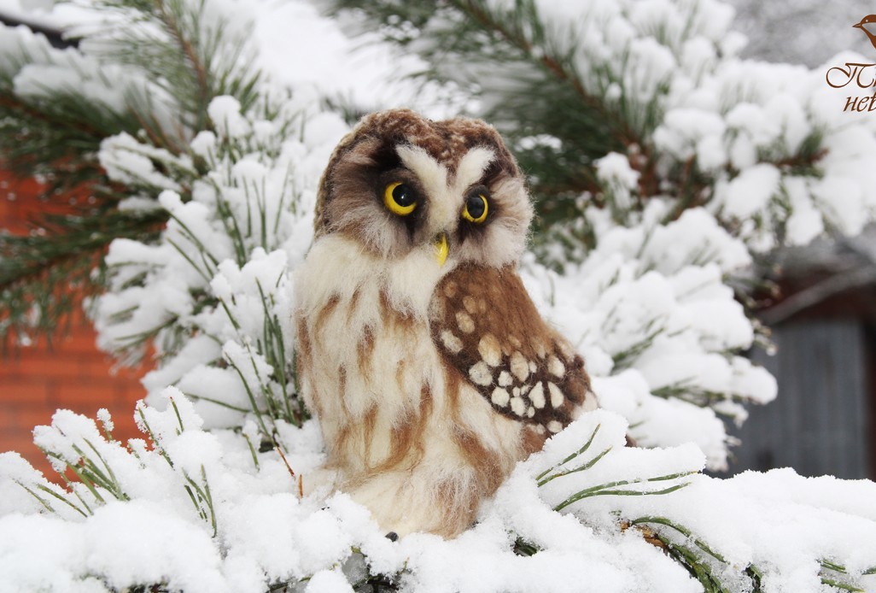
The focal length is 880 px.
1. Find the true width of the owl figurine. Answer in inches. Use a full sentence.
The span of the owl figurine from edge to edge is 4.8 inches.
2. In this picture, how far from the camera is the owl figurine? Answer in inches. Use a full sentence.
The owl figurine appears at a camera distance of 16.5 inches.
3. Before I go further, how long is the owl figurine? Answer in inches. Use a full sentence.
Lengthwise, the owl figurine comes in at around 7.9 inches.
